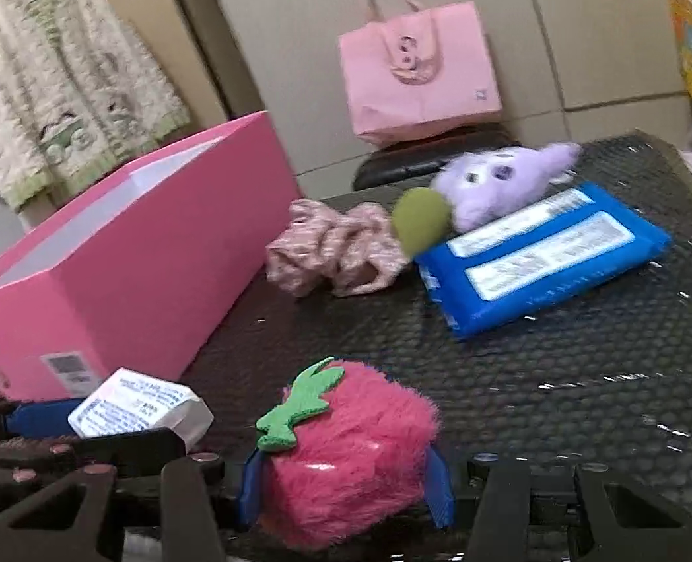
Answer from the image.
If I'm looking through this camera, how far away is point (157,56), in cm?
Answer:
The camera is 125.0 centimeters from point (157,56).
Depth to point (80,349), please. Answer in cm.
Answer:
About 25.3 centimeters.
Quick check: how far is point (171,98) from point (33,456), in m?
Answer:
1.261 meters or so.
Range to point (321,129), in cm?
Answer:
I'd say 117.8 centimeters.
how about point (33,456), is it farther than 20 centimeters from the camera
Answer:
no
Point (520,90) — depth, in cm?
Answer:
It's about 103.0 centimeters away.
